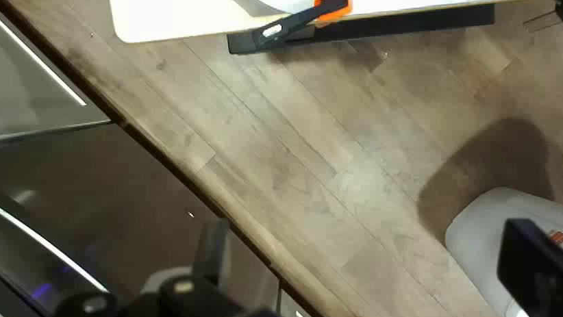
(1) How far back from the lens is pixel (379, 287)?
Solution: 5 feet
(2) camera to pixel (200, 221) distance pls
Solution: 4 feet
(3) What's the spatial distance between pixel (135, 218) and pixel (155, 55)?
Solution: 2 feet
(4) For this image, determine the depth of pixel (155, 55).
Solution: 5 feet
